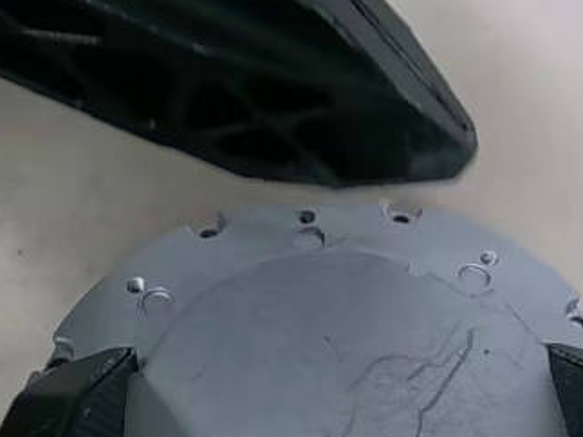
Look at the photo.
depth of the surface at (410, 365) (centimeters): 9.6
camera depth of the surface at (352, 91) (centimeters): 9.0
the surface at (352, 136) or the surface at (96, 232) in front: surface at (352, 136)
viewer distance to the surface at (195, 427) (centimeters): 8.9
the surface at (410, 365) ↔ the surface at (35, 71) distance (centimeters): 6.6
